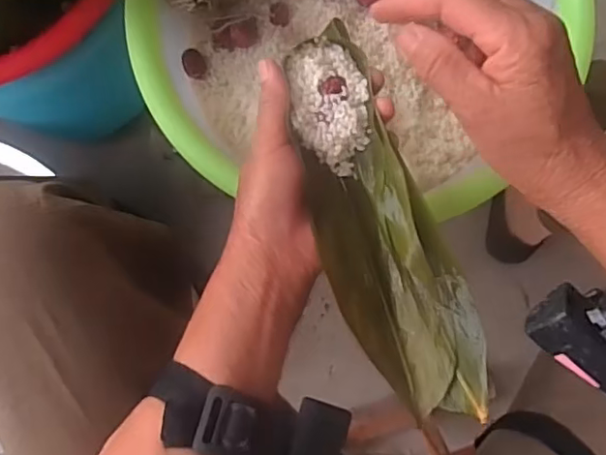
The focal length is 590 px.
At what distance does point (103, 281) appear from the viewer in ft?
1.107

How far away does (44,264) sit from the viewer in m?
0.329

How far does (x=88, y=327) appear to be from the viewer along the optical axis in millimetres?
329

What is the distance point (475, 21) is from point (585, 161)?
8.4 cm

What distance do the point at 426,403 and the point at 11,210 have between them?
0.259 meters

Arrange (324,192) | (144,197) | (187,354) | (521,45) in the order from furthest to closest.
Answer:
(144,197)
(324,192)
(187,354)
(521,45)

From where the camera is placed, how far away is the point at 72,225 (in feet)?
1.121

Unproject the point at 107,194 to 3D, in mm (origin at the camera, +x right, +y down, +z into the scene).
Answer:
(-247, -42, 753)

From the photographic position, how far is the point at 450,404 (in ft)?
1.098

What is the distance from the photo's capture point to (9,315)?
1.038ft

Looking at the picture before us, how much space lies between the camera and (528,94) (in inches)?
10.89

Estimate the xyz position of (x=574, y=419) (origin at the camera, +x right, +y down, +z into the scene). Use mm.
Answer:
(181, 128, 397)

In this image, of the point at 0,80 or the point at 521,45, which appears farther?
the point at 0,80

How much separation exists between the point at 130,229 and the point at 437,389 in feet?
0.705

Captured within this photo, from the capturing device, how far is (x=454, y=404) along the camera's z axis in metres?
0.334

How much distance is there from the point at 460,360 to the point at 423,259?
0.060 m

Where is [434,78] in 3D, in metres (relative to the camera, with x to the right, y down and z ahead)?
(0.066, -0.074, 0.297)

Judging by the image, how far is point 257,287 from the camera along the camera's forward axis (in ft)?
1.099

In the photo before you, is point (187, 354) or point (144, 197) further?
point (144, 197)

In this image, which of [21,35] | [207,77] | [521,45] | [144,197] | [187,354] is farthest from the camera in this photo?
[144,197]

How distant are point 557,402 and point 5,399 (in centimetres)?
35.1

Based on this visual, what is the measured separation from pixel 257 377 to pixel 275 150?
12.9 centimetres

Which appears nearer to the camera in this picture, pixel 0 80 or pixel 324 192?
pixel 324 192
